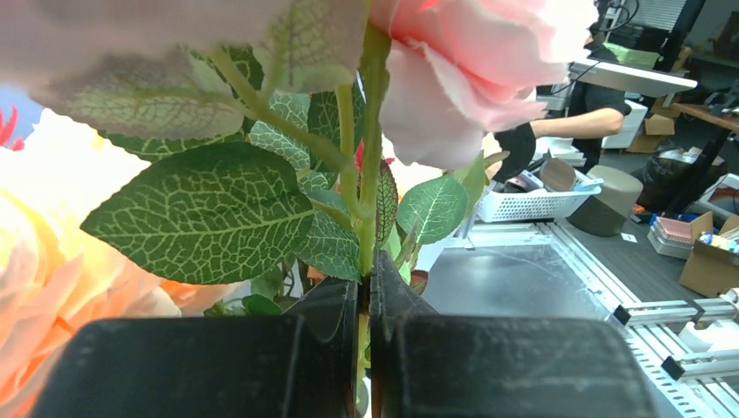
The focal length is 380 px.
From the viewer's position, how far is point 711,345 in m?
0.659

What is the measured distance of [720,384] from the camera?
605 mm

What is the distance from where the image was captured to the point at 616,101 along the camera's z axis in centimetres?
123.4

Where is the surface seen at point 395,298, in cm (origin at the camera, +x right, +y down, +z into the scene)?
(0.6, 2.2, 9.3)

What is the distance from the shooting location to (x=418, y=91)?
79mm

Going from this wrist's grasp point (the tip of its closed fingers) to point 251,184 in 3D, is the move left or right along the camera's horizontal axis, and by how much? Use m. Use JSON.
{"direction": "left", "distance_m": 0.026}

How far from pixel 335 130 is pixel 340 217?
0.025 meters

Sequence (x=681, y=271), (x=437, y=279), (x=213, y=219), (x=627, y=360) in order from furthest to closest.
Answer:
(x=681, y=271)
(x=437, y=279)
(x=213, y=219)
(x=627, y=360)

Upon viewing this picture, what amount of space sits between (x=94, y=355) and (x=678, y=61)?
5394mm

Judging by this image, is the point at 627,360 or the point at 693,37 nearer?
the point at 627,360

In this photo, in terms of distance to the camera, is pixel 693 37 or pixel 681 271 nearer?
pixel 681 271

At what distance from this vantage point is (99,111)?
6.8cm

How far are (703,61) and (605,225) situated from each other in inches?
109.93

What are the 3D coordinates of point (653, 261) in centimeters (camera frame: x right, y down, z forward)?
(176.8, 32.2, 232.1)

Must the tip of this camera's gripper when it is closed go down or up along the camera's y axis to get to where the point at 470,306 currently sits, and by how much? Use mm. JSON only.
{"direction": "down", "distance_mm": 164}

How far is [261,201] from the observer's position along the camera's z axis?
0.094m

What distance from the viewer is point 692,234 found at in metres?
2.270

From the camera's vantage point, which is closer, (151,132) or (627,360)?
(627,360)

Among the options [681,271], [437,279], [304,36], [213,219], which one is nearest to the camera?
[304,36]

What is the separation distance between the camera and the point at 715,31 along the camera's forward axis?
374.2 centimetres

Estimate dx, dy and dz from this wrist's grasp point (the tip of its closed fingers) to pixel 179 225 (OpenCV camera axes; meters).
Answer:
(-0.041, -0.015, -0.062)

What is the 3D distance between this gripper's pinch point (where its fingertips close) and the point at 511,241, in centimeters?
83.0

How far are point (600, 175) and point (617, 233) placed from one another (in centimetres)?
43.0

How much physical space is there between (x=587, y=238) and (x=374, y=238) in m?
2.784

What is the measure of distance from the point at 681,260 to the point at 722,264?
0.431 meters

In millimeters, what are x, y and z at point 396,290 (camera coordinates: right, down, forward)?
(7, 21, 98)

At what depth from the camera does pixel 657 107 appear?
3.949 m
